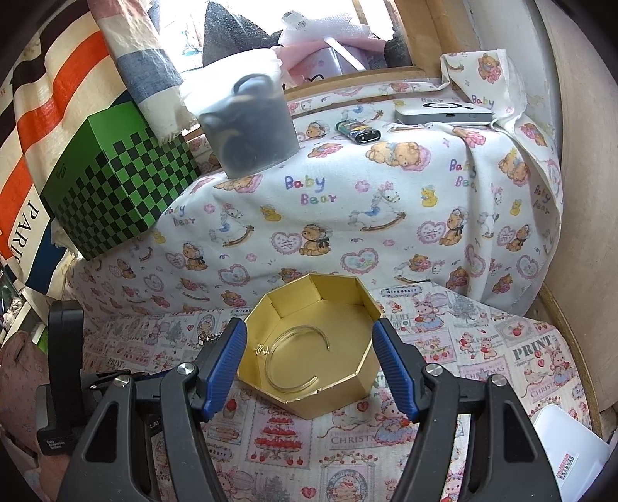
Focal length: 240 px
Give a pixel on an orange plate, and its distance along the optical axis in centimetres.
I don't see an orange plate.
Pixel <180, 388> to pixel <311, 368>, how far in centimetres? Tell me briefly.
They're about 14.1 cm apart.
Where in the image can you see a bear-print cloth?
<348, 216>
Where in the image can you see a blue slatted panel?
No blue slatted panel in view, so I can't say.
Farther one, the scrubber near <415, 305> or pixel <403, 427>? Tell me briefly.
I can't answer that: there isn't a scrubber in the photo.
